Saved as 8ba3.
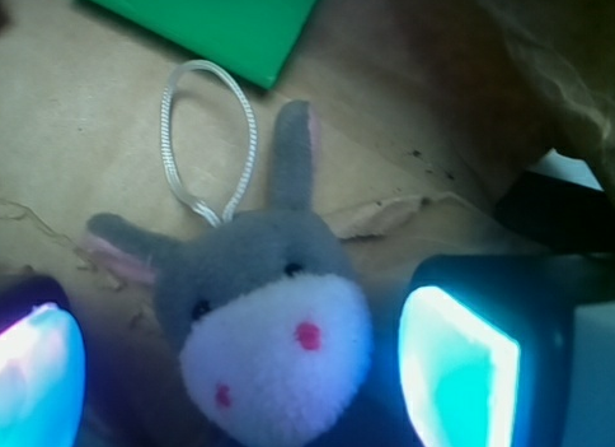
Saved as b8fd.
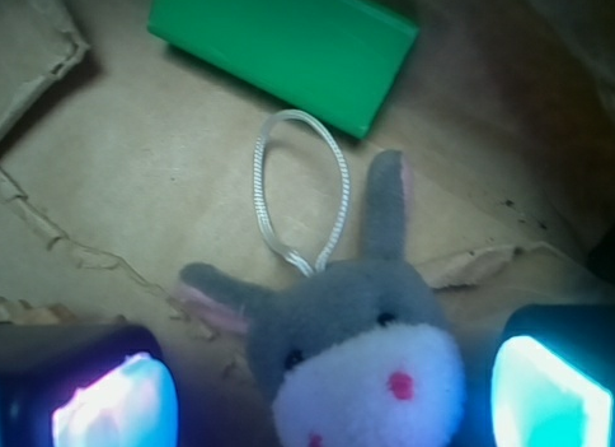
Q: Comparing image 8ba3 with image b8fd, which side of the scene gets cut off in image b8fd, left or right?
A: Right
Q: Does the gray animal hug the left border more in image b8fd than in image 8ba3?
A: No
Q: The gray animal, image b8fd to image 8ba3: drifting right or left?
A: Left
